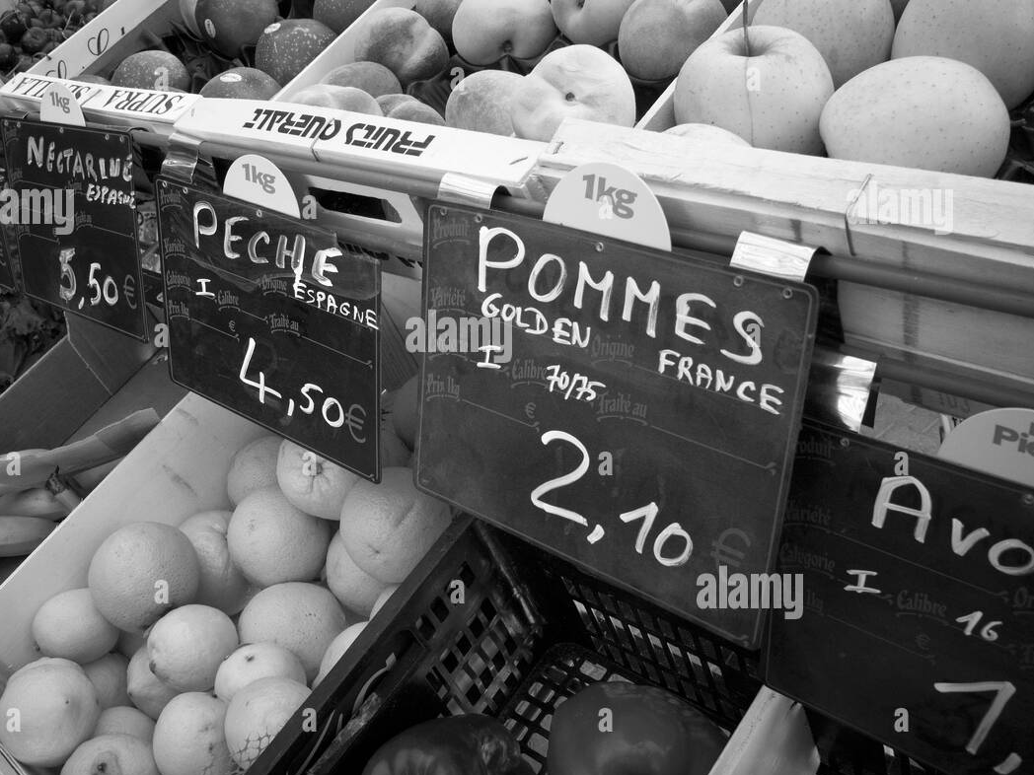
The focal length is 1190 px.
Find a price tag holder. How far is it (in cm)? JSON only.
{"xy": [613, 404], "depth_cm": 47.9}
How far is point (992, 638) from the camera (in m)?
0.428
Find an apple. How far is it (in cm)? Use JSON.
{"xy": [920, 117], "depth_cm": 50.0}
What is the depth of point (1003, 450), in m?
0.411
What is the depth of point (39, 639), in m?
0.755
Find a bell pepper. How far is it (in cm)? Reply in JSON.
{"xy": [447, 774], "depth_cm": 56.0}
